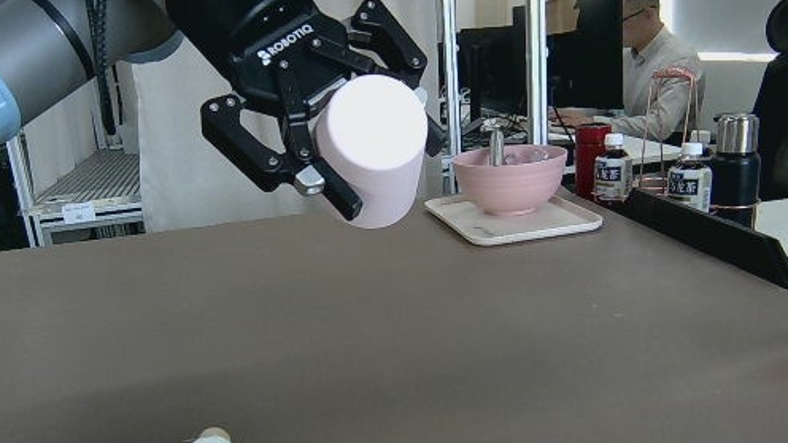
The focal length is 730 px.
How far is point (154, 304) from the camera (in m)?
1.005
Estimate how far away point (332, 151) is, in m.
0.422
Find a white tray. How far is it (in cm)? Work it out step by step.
Pixel: (560, 216)
Edge pixels: (444, 220), (601, 220)
Size in pixels = 601 − 444 = 157 px
True size ≈ 24.8 cm
Distance from the camera = focal length × true size / size in pixels = 730 × 24.8 / 157 = 115.3 cm
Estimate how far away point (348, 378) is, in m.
0.731
